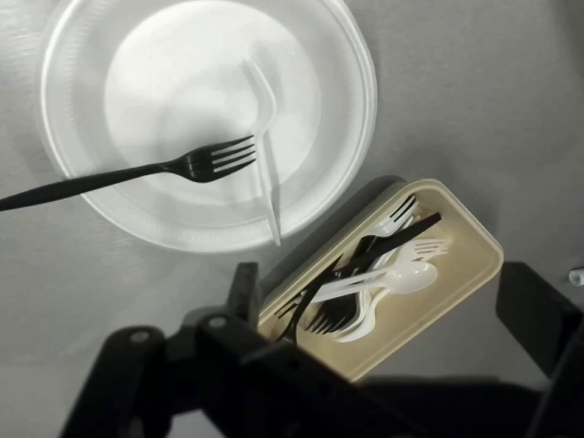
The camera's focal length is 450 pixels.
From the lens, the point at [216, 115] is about 327 mm away.
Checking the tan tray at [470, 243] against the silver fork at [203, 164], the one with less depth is the silver fork.
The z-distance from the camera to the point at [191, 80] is 309 mm.
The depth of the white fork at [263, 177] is 362 mm.
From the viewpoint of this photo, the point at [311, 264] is 401 mm away.
